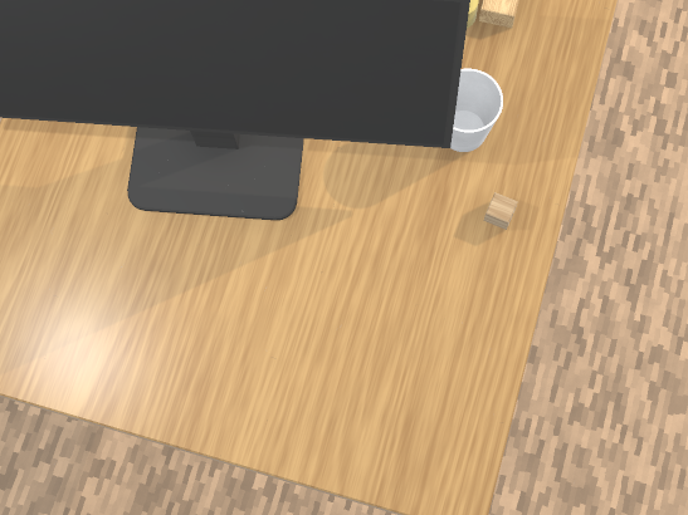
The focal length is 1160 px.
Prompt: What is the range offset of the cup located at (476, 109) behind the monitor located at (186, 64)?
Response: 0.26 m

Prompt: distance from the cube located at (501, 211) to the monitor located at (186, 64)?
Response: 0.44 m

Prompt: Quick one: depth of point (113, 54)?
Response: 1.24 m

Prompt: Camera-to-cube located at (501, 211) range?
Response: 1.44 m

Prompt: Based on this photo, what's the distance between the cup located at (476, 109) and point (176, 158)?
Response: 0.39 m

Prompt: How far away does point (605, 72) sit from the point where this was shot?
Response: 2.33 m

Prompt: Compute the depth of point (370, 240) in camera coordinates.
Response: 1.47 m

